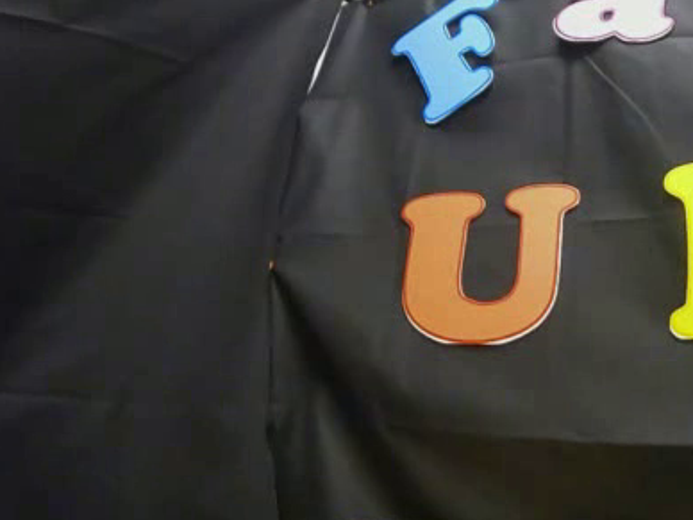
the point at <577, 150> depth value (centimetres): 82.3
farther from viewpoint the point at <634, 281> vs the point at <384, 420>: point at <384, 420>
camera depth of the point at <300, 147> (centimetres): 115.2
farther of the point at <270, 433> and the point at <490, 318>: point at <270, 433>
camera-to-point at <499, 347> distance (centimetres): 77.0
